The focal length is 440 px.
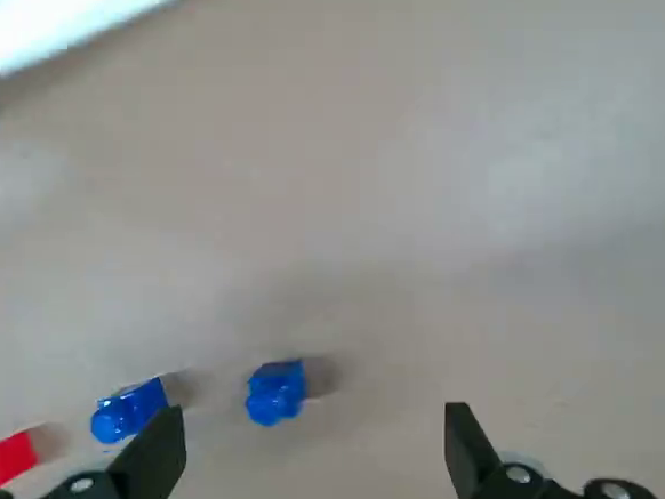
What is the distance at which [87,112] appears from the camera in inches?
14.99

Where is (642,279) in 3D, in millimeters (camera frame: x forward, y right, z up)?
(322, 231, -22)

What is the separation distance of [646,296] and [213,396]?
348 mm

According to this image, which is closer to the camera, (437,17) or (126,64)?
(437,17)

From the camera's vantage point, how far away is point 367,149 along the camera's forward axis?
348 millimetres

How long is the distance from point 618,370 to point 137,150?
16.56 inches

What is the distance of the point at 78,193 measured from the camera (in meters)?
0.38

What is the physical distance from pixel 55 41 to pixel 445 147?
33.3cm

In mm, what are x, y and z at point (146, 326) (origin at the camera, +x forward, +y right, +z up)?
(377, -157, -65)

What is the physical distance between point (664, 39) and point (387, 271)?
26.5 centimetres

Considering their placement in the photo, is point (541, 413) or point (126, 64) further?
point (126, 64)

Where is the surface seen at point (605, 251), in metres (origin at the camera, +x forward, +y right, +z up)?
(0.325, 0.205, -0.002)

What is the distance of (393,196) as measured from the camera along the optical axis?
34.6cm

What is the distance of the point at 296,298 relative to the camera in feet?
1.18

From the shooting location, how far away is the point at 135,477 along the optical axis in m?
0.11

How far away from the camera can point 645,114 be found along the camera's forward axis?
32.0 centimetres

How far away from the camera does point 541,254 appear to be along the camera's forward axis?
0.33 metres

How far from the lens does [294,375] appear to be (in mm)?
338

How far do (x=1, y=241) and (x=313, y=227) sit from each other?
0.919ft

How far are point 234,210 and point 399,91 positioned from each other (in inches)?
6.37
